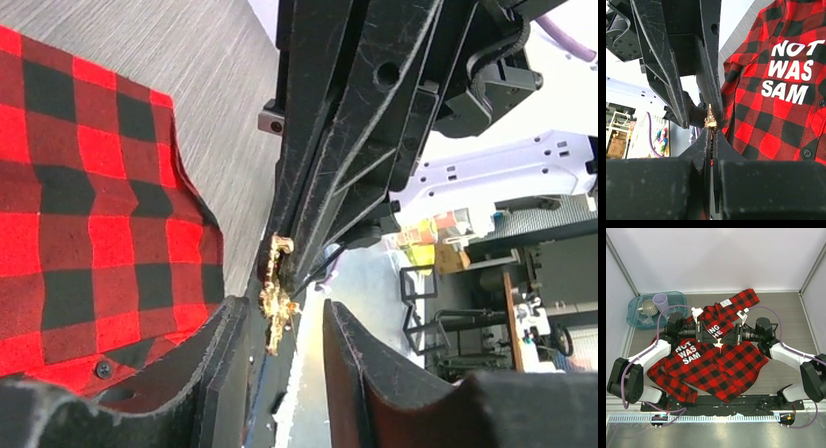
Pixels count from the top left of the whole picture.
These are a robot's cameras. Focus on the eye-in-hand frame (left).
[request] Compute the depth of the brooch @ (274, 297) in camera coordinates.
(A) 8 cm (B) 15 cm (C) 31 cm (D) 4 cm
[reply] B
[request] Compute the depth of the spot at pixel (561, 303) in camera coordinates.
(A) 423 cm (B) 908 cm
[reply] A
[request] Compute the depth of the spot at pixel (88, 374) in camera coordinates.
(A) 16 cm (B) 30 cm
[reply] B
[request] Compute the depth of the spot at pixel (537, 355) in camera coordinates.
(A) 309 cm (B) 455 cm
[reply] A
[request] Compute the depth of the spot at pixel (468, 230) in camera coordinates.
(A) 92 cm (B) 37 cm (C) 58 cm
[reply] A
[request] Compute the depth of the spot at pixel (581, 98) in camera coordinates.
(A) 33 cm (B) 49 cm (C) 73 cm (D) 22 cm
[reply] A
